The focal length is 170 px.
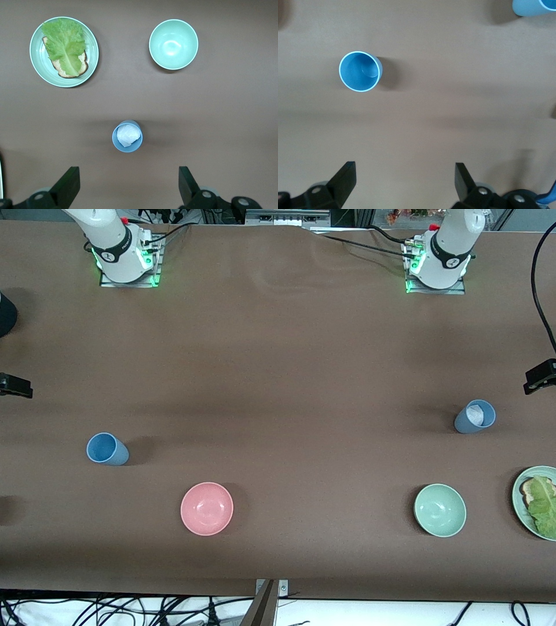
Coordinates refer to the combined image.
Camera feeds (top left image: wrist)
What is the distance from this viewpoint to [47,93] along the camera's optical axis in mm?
527

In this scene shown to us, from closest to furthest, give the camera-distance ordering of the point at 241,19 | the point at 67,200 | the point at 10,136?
the point at 67,200 < the point at 241,19 < the point at 10,136

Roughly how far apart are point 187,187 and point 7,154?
64.3 centimetres

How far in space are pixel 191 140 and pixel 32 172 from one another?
537 mm

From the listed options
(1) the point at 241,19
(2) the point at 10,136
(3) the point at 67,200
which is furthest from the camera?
(2) the point at 10,136

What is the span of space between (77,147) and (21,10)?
1.468 ft

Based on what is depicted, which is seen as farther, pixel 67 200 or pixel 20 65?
pixel 20 65

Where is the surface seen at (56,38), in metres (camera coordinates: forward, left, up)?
(0.472, 0.239, 0.193)

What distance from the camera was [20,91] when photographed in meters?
0.525

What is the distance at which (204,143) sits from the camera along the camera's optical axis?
550 millimetres

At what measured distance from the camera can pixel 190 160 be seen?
0.556 metres

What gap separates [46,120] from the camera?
0.536 metres

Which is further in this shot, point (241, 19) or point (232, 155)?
point (232, 155)

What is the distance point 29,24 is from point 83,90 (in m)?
0.253

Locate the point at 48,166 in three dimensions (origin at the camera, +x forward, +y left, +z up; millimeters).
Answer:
(554, 303, -199)

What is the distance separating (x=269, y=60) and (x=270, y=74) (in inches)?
1.78

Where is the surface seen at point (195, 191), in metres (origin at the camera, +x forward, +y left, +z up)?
(0.112, -0.037, -0.057)

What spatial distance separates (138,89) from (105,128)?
16.4cm

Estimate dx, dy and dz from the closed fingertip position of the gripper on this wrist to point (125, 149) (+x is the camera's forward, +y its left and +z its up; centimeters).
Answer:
(29.4, 3.2, -5.4)

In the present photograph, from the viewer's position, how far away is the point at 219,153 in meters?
0.555

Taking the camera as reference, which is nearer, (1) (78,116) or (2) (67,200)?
(2) (67,200)

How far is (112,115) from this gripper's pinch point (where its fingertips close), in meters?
0.382

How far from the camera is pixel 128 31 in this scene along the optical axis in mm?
509

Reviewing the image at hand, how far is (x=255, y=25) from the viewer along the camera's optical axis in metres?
0.510

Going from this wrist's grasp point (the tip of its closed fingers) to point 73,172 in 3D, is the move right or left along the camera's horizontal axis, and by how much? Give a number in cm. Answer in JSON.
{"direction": "left", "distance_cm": 4.5}

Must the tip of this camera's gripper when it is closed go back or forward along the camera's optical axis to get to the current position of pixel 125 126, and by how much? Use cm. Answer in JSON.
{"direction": "forward", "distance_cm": 32.3}

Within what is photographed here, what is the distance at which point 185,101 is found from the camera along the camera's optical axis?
53.4cm
